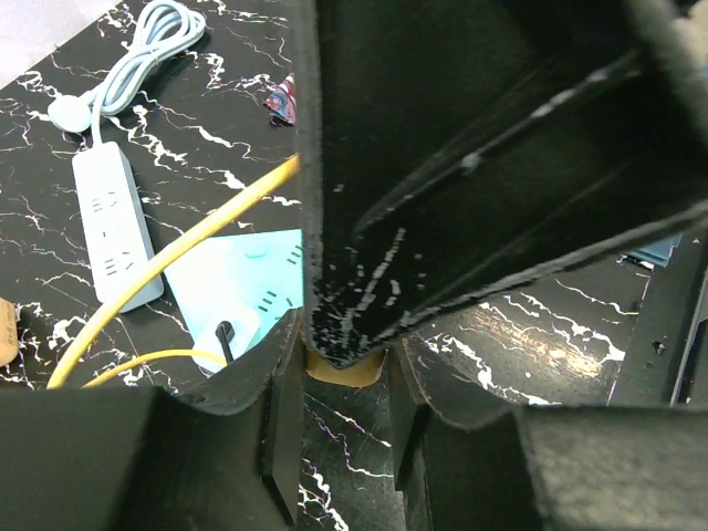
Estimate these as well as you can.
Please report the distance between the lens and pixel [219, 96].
About 47.2 cm
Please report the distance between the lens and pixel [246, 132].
About 44.2 cm
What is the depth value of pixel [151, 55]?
About 48.2 cm
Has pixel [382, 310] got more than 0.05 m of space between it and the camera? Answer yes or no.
Yes
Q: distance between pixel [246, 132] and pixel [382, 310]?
About 40.5 cm
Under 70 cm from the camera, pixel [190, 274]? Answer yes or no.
Yes
